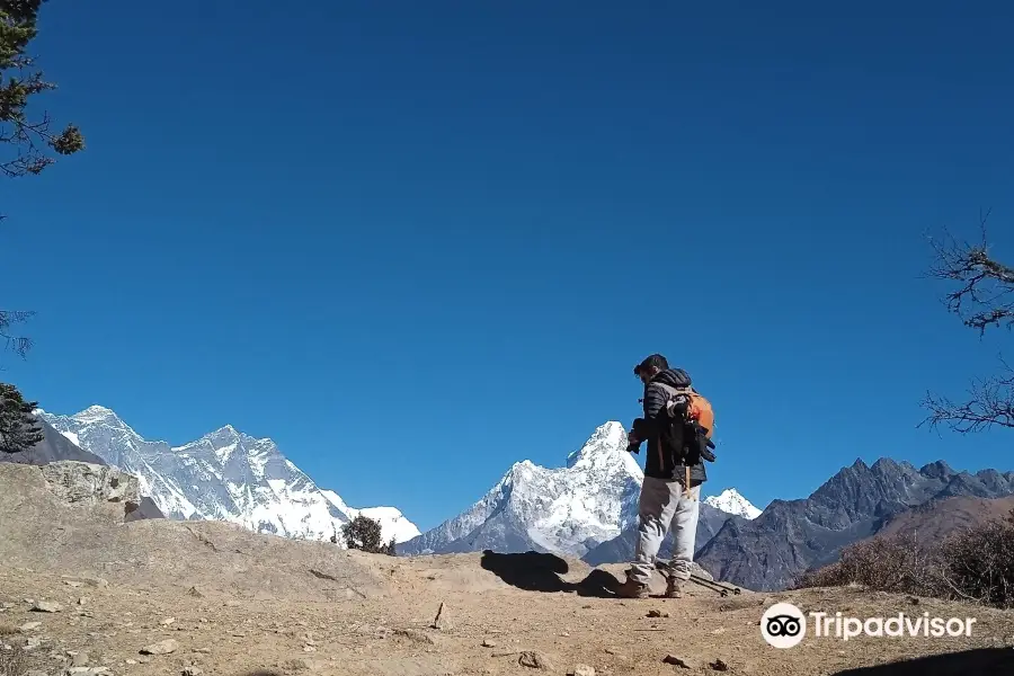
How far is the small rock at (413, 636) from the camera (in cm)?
607.0
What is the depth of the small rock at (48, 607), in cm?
615.2
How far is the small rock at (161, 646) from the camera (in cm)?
536.3
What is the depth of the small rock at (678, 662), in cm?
537.5
